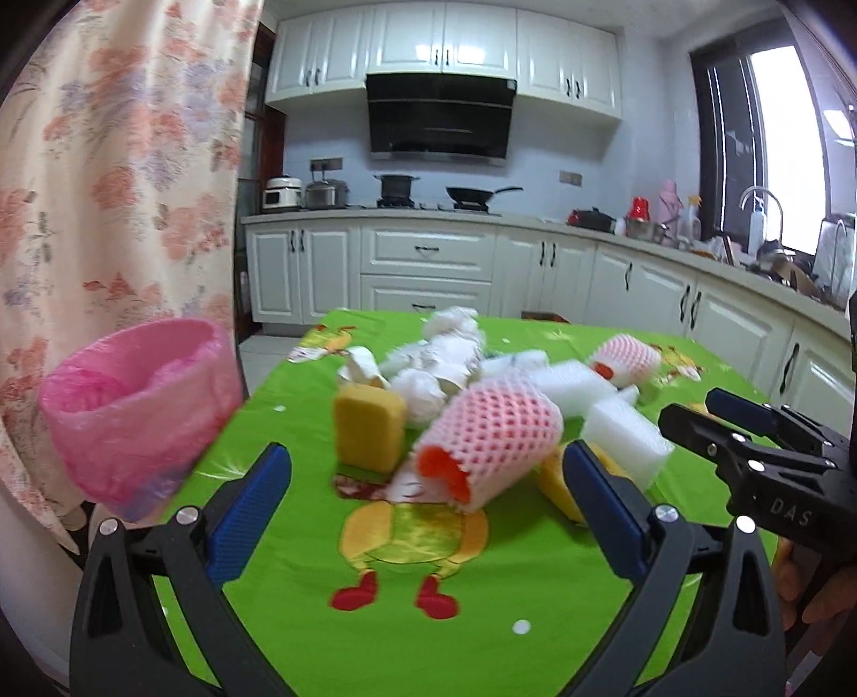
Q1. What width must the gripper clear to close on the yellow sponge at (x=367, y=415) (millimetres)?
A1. 53

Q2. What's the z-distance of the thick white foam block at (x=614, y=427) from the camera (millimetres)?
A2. 229

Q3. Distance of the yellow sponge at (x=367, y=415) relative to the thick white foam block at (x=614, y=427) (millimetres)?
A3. 192

